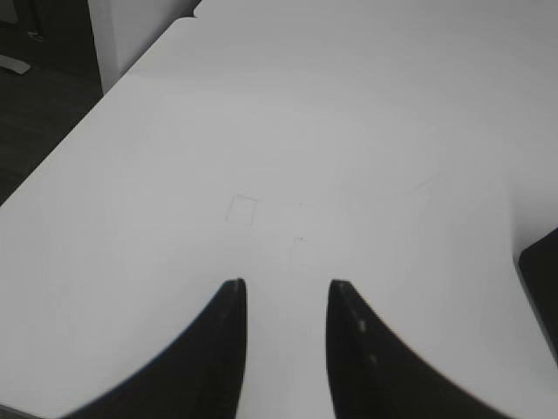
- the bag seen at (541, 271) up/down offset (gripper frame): 11.8 cm down
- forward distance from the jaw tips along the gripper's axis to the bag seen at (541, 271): 22.6 cm
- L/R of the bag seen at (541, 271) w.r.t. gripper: right
